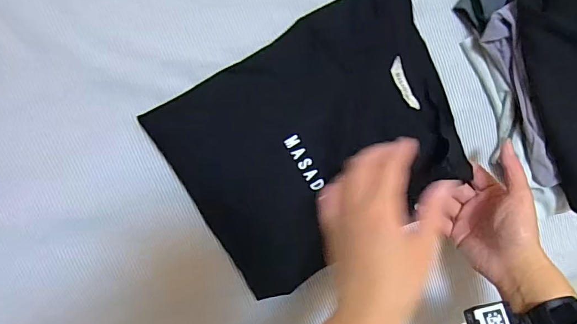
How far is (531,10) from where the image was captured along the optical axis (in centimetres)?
37.7

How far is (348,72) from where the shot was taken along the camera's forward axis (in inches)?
15.63

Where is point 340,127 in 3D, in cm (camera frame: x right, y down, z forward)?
(4.9, -3.2, 39.7)

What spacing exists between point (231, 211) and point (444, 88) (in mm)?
246

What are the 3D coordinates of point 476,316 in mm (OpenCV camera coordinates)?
(153, 126, 336)

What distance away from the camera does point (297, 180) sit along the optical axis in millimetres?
401

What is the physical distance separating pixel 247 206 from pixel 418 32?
23.9 cm

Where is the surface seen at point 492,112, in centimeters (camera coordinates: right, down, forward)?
(21.5, -5.3, 43.6)

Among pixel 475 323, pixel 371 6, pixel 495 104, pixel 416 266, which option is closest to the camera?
pixel 416 266

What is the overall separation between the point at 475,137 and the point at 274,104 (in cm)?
21.9

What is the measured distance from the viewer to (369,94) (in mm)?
406

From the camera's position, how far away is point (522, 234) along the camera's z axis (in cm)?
35.7

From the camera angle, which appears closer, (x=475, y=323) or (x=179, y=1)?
(x=475, y=323)

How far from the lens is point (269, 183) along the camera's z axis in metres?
0.407

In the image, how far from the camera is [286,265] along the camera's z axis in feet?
1.349

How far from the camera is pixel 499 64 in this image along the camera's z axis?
1.347 feet

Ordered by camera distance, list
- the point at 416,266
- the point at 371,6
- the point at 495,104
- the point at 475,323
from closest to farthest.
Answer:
the point at 416,266 → the point at 475,323 → the point at 371,6 → the point at 495,104

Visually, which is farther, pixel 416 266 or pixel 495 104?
pixel 495 104

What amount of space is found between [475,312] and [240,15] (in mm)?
336

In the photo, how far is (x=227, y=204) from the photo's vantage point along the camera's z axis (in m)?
0.414

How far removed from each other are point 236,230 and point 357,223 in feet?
0.511

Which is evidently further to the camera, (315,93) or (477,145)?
(477,145)

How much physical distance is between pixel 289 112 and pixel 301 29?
2.95 inches
